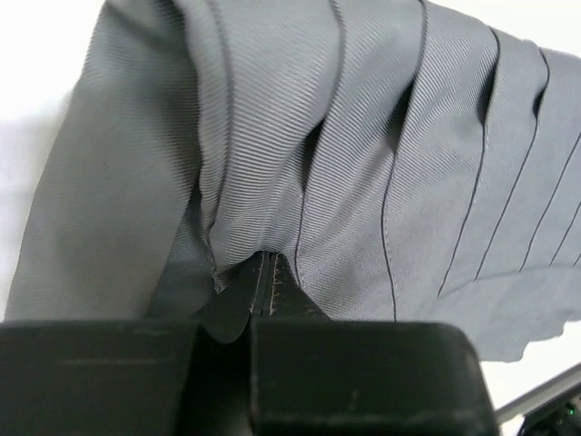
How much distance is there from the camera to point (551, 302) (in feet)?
0.909

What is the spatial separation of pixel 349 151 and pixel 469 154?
2.71 inches

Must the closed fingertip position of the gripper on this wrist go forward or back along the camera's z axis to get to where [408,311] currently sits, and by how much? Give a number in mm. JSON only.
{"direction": "forward", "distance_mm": 50}

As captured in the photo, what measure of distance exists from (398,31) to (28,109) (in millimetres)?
118

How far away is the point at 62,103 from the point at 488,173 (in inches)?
7.26

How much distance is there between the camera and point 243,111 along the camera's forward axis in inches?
4.05

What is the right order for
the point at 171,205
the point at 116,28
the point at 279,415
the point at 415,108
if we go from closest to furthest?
1. the point at 279,415
2. the point at 116,28
3. the point at 171,205
4. the point at 415,108

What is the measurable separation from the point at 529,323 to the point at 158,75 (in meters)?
0.325

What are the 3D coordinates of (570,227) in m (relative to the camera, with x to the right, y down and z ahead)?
(0.189, 0.004, 0.232)

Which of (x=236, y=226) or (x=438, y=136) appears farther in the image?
(x=438, y=136)

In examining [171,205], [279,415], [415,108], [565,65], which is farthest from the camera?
[565,65]

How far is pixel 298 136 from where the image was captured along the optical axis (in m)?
0.116

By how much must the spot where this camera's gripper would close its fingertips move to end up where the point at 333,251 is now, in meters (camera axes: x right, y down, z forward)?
(0.027, -0.004, 0.008)

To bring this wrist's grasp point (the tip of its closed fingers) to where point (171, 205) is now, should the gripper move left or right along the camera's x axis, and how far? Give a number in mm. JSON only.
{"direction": "left", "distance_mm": 32}

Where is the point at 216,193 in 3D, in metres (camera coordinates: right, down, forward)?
(-0.022, -0.009, 0.115)

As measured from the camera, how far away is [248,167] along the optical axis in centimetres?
11.1

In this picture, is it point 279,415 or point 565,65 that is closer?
point 279,415

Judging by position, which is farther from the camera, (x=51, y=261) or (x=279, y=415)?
(x=51, y=261)

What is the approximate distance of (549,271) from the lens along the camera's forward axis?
9.95 inches

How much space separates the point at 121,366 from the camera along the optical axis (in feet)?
0.102

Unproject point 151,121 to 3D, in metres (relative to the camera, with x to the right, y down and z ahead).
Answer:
(-0.039, -0.030, 0.105)

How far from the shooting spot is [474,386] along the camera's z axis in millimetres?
30

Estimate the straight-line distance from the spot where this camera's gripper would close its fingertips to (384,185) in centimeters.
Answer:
5.9

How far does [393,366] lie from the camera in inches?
1.22

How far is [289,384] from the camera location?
3.0 cm

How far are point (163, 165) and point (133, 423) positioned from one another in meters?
0.092
